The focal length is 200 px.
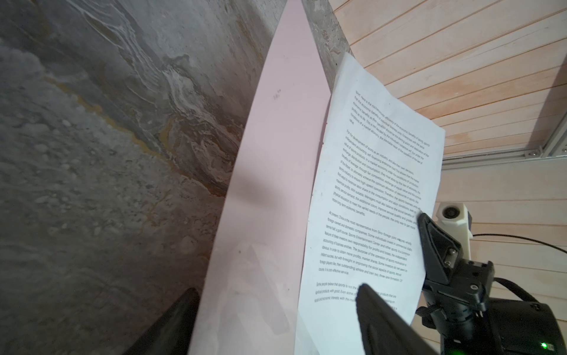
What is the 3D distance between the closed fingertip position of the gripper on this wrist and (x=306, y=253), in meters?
0.093

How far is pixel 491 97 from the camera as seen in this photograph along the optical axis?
50.5cm

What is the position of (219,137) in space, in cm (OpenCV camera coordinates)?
(-4.3, -3.1, 14.7)

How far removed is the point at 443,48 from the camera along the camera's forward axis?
413 millimetres

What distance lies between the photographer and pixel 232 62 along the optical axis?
16.2 cm

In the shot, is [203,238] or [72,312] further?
[203,238]

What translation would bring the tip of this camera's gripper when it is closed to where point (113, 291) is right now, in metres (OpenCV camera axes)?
(-0.078, -0.002, 0.001)

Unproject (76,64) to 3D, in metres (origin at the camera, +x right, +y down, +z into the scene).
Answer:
(-0.093, -0.051, 0.092)

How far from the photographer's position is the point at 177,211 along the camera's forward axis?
12.1cm

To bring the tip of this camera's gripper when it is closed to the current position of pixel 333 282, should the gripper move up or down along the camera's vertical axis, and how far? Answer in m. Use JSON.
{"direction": "down", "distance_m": 0.042}

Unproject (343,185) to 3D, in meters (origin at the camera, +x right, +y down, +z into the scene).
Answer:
(0.068, 0.003, 0.210)

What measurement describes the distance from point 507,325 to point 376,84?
0.331 metres

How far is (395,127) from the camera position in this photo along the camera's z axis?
24.2 centimetres

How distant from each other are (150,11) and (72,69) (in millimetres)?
56

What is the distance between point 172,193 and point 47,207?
49 mm

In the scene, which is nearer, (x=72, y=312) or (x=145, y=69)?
(x=72, y=312)

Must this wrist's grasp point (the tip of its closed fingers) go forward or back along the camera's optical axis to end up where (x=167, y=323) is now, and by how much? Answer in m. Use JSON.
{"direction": "back", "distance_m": 0.023}

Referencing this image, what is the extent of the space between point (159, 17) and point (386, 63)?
1.605 ft

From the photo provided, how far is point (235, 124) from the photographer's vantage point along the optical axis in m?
0.159

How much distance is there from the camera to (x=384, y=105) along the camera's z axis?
23.6 centimetres

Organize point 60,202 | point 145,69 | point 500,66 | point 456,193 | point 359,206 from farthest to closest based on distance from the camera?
point 456,193, point 500,66, point 359,206, point 145,69, point 60,202

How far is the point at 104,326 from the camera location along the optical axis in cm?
9.2

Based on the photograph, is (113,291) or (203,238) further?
(203,238)

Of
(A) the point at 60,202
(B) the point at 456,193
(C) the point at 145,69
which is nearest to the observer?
(A) the point at 60,202

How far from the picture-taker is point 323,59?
0.294 meters

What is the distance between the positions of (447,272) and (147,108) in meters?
0.350

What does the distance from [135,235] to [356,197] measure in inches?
7.79
